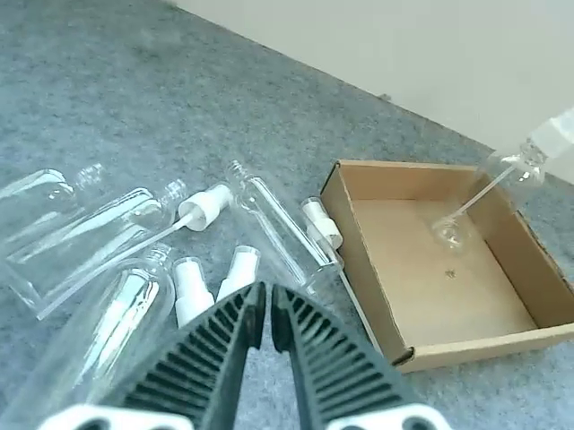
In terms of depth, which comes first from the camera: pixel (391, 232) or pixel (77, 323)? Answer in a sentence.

Comparing pixel (391, 232) and pixel (77, 323), the smaller distance from the camera belongs to pixel (77, 323).

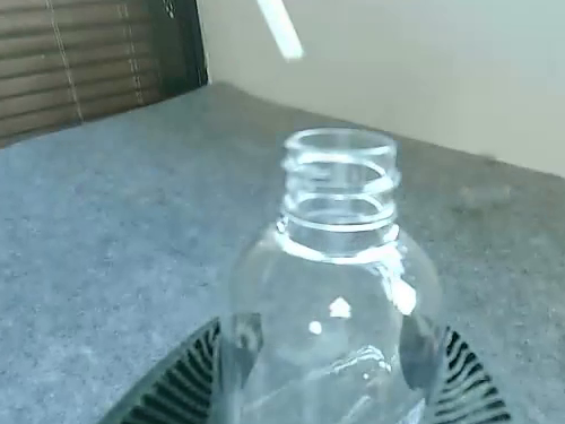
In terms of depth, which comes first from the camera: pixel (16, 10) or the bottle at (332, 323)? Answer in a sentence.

Comparing pixel (16, 10) and the bottle at (332, 323), the smaller distance from the camera belongs to the bottle at (332, 323).

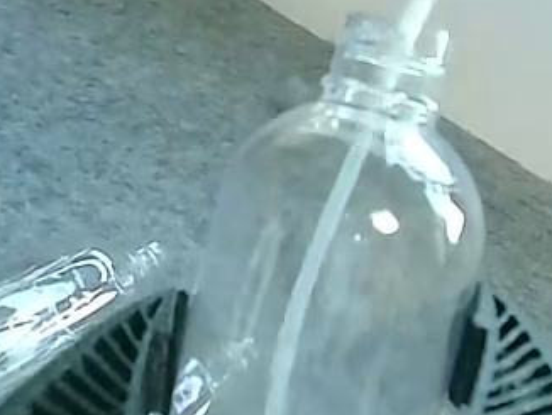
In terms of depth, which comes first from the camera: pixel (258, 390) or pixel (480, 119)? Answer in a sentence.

Comparing pixel (258, 390) and pixel (480, 119), the smaller distance from the camera belongs to pixel (258, 390).

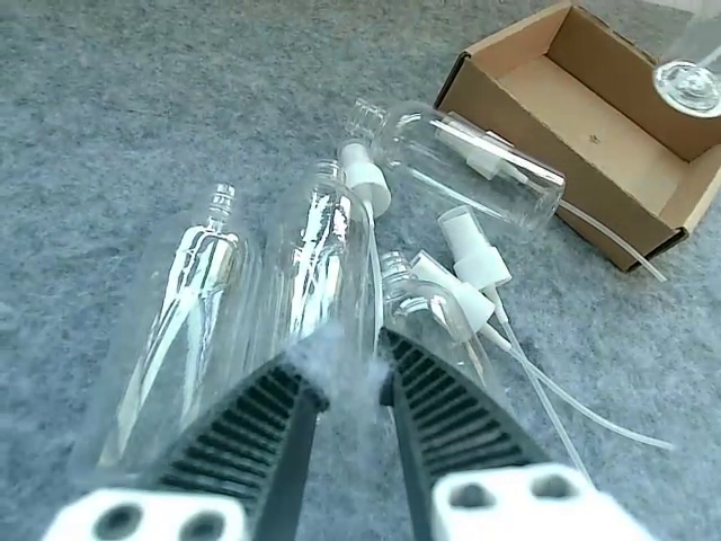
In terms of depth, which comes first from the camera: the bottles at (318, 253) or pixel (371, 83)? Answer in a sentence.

Comparing the bottles at (318, 253) and pixel (371, 83), the smaller distance from the camera belongs to the bottles at (318, 253).

